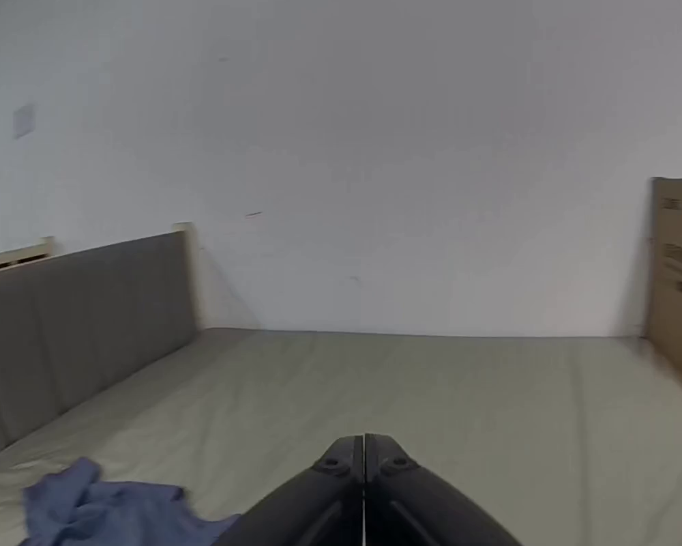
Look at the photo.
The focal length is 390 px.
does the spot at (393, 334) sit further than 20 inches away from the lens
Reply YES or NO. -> YES
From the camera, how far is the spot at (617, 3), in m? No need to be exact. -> 0.78 metres, roughly.
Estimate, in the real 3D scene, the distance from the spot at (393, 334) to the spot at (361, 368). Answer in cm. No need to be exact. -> 25 centimetres
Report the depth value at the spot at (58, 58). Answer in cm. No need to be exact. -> 133 centimetres or so.
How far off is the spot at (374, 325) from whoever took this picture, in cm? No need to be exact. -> The spot at (374, 325) sits about 121 centimetres away.
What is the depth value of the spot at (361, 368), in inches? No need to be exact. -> Around 38 inches.
